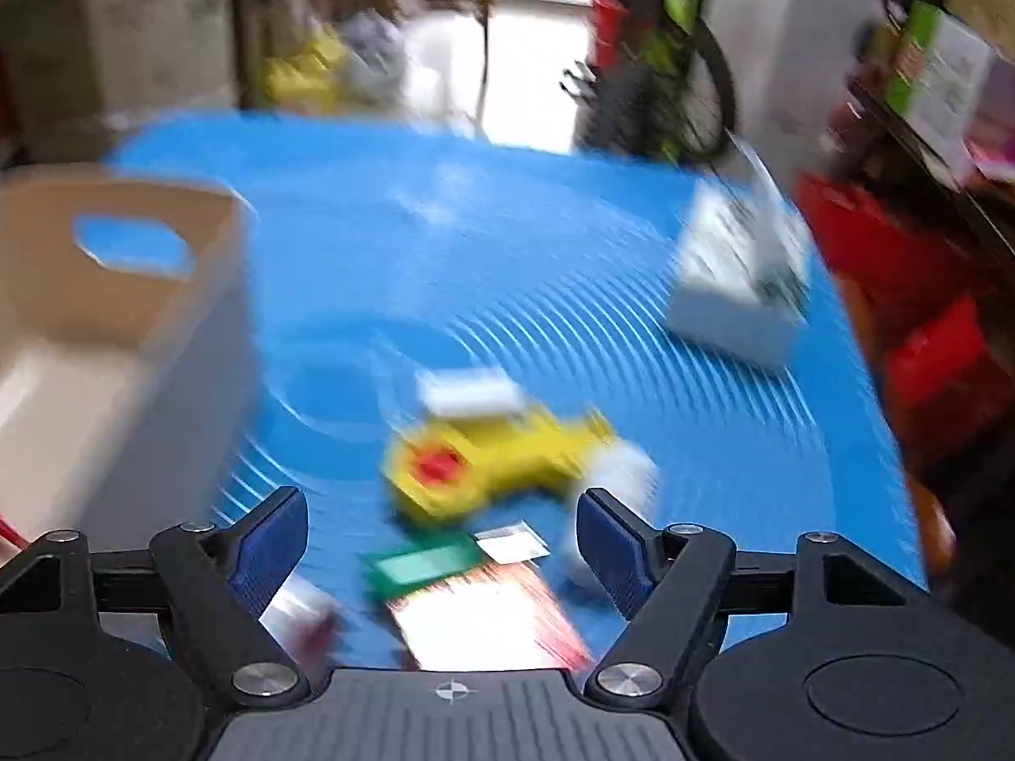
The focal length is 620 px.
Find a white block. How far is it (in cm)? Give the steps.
Location: (468, 394)
Edges: (416, 396), (523, 390)
Span in the image = √((523 − 416)² + (396 − 390)²) = 107 px
True span ≈ 5.3 cm
Distance from the camera = focal length × true span ÷ span in the image = 620 × 5.3 ÷ 107 = 30.7 cm
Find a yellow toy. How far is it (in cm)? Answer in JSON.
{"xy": [488, 460], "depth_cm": 28.7}
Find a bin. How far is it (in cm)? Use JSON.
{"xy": [8, 307], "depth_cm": 31.5}
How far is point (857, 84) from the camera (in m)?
0.95
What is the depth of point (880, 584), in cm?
7.0
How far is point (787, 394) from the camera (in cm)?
35.6
